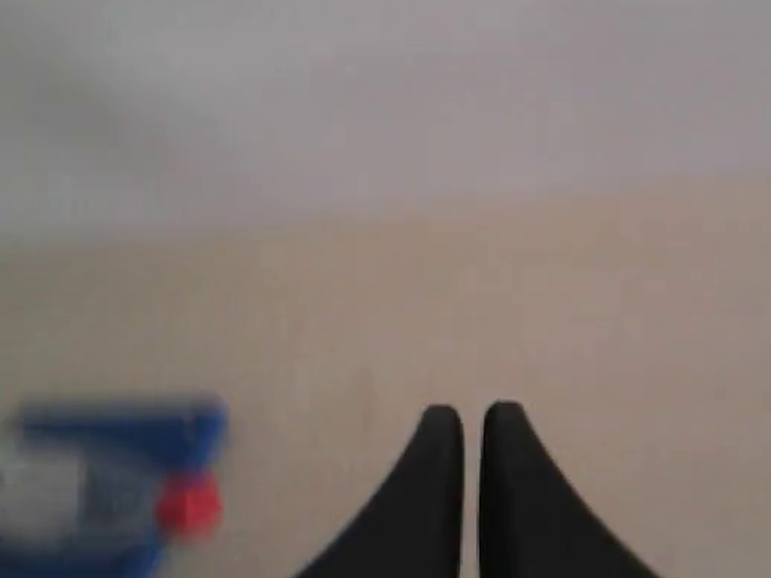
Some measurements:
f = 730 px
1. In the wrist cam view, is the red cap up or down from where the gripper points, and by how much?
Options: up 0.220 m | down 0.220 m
down 0.220 m
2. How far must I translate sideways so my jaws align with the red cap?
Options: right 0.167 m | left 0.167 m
left 0.167 m
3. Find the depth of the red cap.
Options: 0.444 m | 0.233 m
0.444 m
